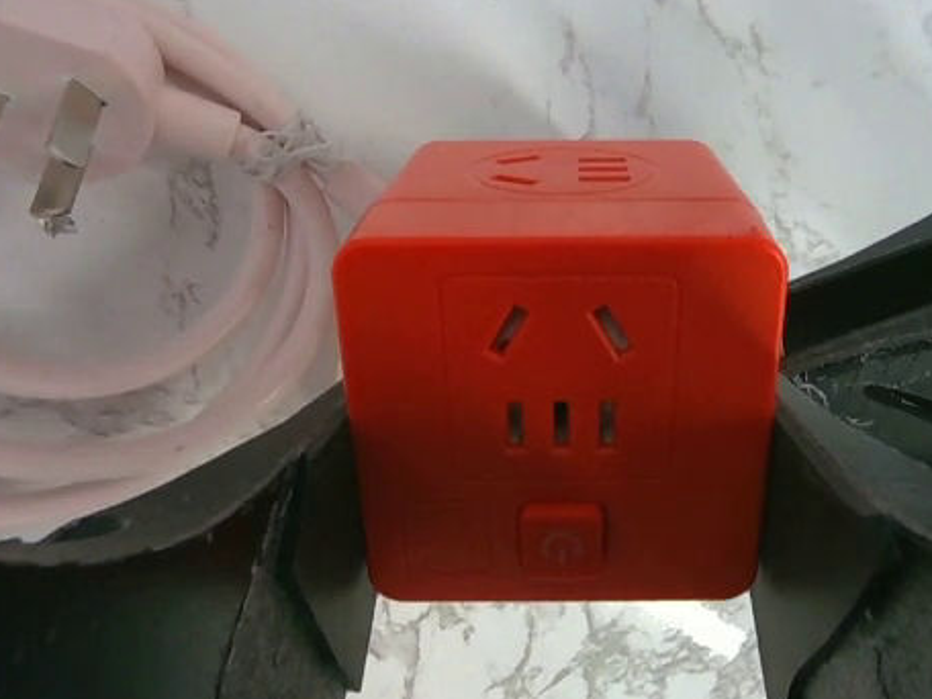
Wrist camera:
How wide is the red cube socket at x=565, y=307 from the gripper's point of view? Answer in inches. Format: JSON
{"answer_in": 2.3}
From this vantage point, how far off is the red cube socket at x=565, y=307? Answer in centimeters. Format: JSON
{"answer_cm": 10.3}
